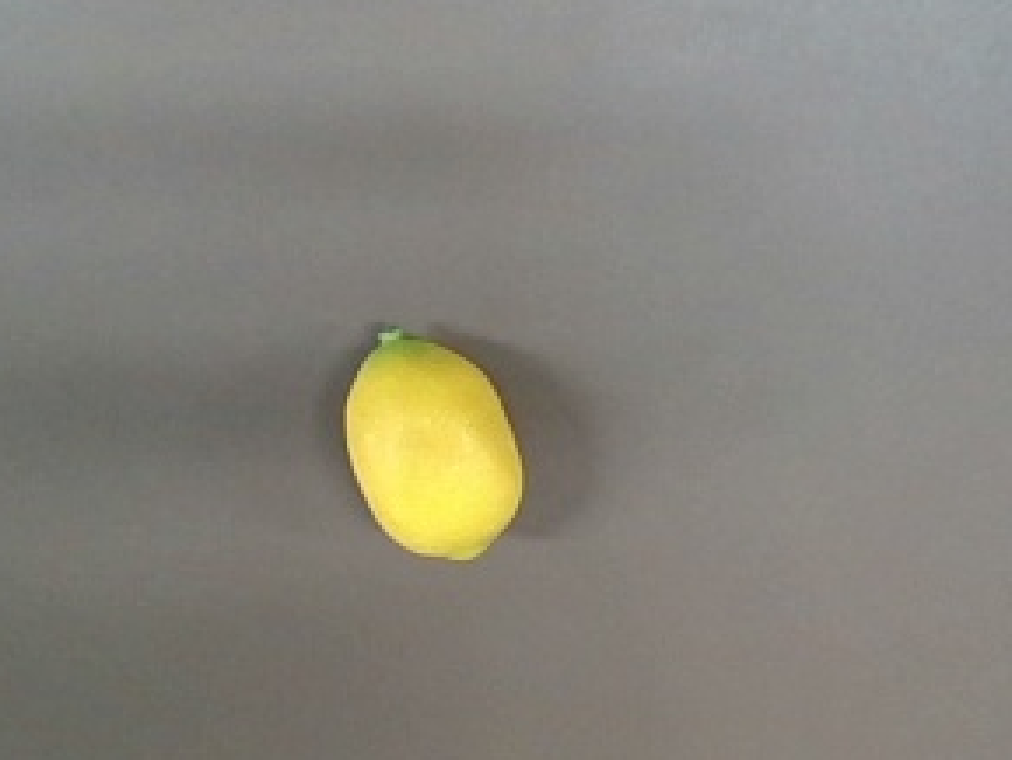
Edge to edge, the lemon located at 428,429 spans six centimetres.
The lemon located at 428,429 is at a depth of fifty centimetres.
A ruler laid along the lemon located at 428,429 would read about nine centimetres.
